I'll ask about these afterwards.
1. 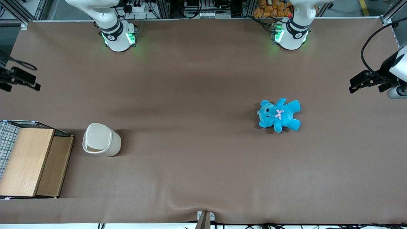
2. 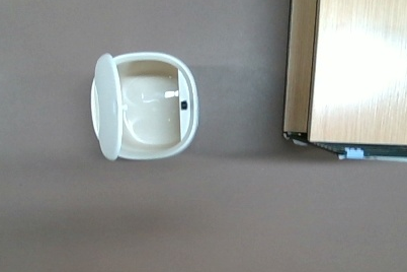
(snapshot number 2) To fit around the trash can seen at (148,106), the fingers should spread 13.4 cm.
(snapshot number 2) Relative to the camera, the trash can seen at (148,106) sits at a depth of 60.6 cm.
